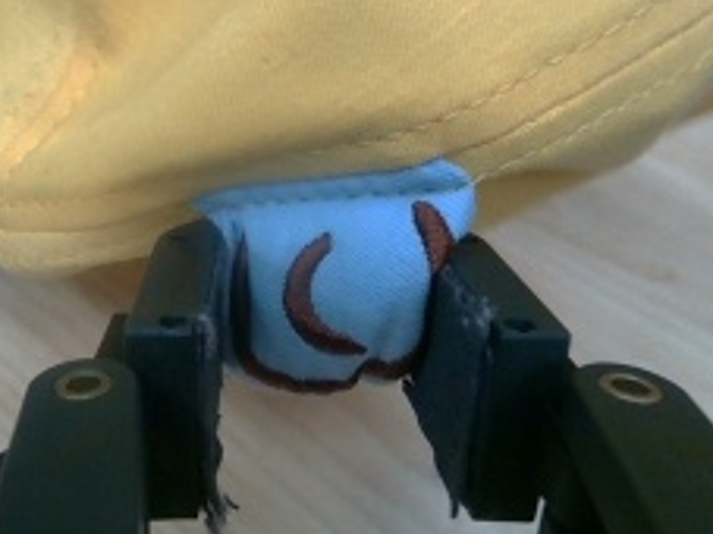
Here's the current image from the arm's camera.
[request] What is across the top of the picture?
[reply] It is a yellow fabric item with stitched seams.
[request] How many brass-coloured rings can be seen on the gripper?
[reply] Two rings.
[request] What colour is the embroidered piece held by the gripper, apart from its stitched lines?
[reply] It is light blue.
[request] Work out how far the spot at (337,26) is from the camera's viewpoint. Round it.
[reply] Along the camera's viewing axis, the spot at (337,26) is 4 inches out.
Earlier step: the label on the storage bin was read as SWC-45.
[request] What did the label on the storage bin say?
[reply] The storage bin label said SWC-45.
